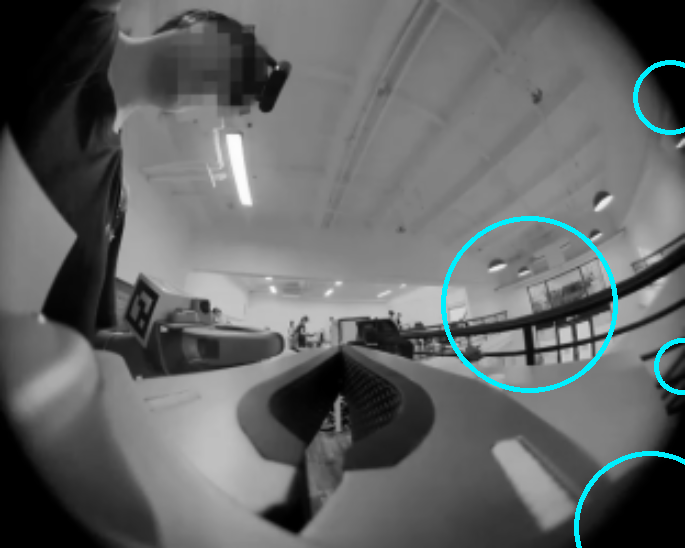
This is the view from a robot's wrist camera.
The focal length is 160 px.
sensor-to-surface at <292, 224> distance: 369 cm
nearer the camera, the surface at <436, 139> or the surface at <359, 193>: The surface at <436, 139>
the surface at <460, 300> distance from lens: 505 cm
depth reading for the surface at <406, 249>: 437 cm
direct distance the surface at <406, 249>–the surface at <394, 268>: 71 cm
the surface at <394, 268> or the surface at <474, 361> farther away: The surface at <394, 268>
